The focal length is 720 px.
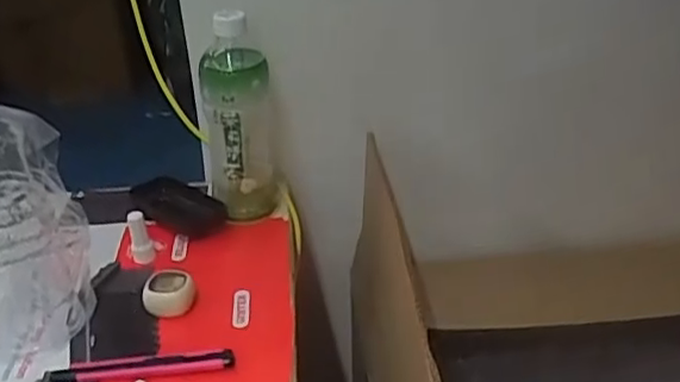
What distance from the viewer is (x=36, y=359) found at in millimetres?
556

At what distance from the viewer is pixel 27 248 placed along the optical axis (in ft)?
1.72

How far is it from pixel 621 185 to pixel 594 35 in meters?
0.28

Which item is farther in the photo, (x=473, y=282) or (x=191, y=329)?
(x=473, y=282)

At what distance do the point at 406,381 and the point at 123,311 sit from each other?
16.71 inches

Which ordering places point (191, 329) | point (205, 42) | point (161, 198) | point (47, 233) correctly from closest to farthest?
point (47, 233) → point (191, 329) → point (205, 42) → point (161, 198)

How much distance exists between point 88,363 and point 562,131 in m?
0.51

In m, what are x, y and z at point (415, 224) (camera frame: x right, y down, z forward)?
(0.088, 0.039, 0.850)

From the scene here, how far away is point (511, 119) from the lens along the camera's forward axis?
2.305 feet

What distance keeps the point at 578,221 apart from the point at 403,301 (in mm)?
234

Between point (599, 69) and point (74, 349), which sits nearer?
point (74, 349)

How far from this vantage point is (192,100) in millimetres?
761

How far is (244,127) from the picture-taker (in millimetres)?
682

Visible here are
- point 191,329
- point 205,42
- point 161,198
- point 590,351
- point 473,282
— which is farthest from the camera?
point 473,282

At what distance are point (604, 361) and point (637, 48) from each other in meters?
0.37

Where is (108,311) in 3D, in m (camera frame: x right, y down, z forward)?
(-0.199, 0.104, 0.622)

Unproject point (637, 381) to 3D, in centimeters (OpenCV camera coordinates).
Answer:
(34.1, 21.8, 83.3)

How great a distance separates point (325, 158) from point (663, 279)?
492 mm

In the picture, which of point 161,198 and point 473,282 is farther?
point 473,282

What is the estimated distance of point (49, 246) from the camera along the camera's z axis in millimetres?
547

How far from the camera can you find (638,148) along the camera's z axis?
814 millimetres

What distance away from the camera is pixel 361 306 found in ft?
2.87

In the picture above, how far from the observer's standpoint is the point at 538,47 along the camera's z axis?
594 mm
